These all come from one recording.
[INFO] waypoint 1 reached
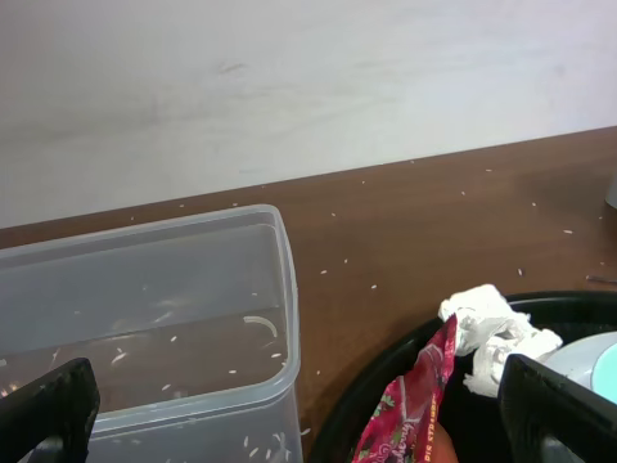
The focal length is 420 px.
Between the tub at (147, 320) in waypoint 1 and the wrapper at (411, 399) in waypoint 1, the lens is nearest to the wrapper.
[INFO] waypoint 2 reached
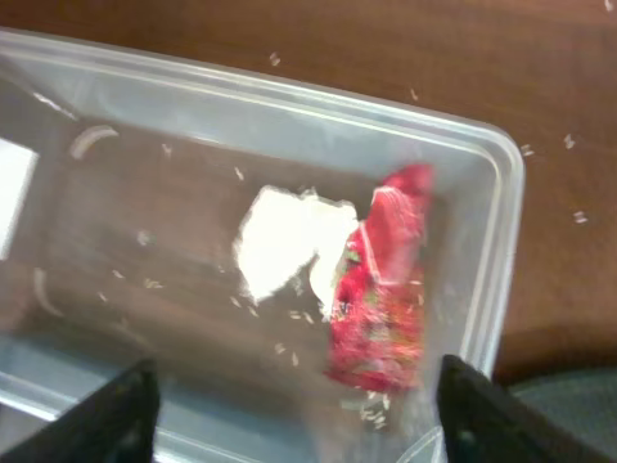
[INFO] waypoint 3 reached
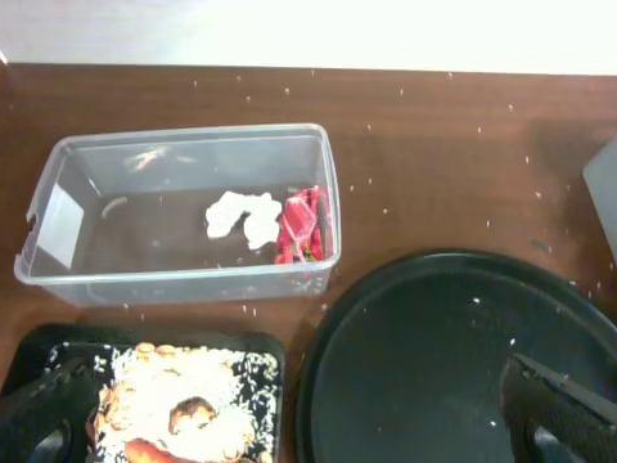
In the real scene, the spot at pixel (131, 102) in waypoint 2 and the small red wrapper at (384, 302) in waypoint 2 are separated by 234 mm, point to point.
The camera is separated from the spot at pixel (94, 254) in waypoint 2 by 326 mm.
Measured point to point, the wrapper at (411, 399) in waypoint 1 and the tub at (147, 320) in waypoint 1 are 241 mm apart.
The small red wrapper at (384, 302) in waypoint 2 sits 285 mm from the camera.
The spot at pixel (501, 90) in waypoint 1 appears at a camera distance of 596 mm.
